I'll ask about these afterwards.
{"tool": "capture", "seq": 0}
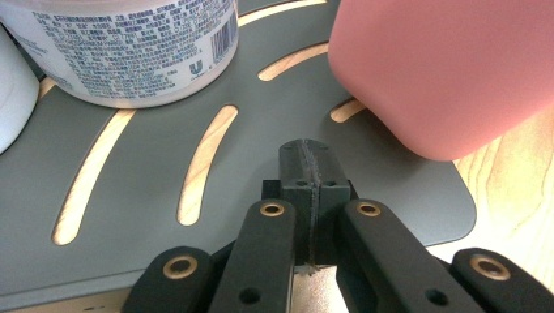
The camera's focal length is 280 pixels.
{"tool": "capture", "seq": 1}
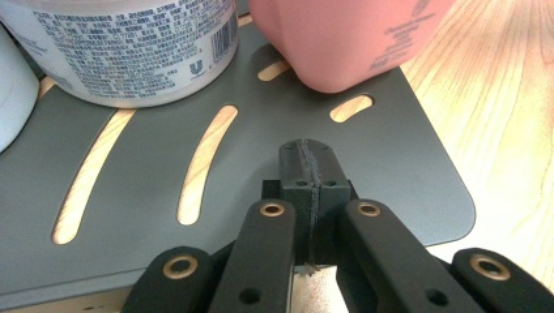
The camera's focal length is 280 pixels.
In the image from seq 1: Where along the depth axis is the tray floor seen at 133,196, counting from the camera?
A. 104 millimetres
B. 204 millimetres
A. 104 millimetres
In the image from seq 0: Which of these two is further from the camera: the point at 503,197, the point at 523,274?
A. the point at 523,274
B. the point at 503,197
B. the point at 503,197
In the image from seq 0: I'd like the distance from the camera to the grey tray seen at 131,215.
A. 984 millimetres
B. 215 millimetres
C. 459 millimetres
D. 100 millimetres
D. 100 millimetres
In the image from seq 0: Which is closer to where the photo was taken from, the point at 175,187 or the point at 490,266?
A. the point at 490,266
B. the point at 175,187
A. the point at 490,266
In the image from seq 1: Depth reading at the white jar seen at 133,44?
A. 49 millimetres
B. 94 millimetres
B. 94 millimetres
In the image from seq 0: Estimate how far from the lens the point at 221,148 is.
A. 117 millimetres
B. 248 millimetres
A. 117 millimetres
